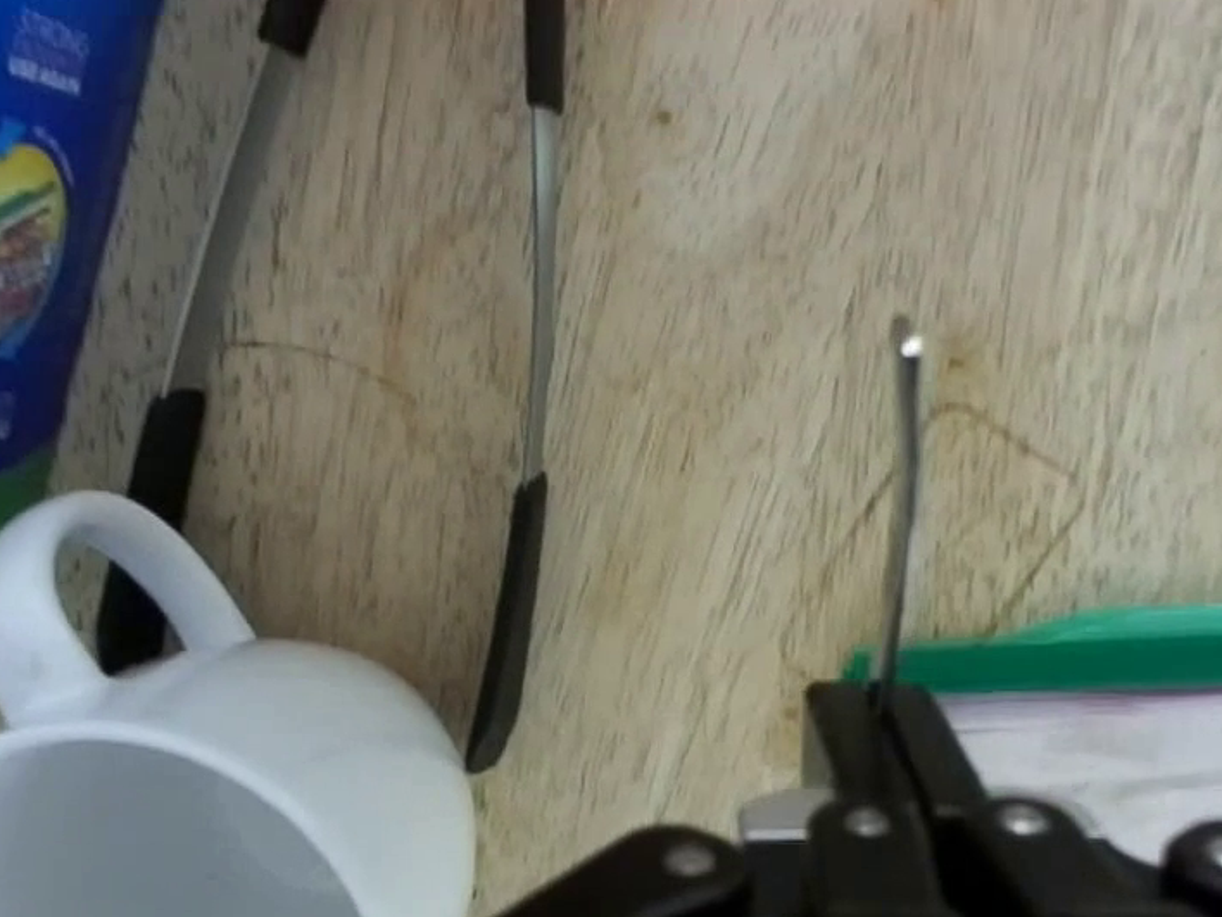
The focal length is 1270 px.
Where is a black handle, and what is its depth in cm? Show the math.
Pixel: (530, 508)
Endpoints: (485, 769), (541, 476)
Size in pixels = sqrt((541 - 485)**2 + (769 - 476)**2) = 298 px
Actual size ~ 7.0 cm
Depth = focal length * actual size / size in pixels = 1270 * 7.0 / 298 = 29.8 cm
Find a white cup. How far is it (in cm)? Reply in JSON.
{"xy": [176, 862], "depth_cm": 28.6}
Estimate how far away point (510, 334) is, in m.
0.294
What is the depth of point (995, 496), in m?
0.287
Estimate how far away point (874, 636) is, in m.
0.297
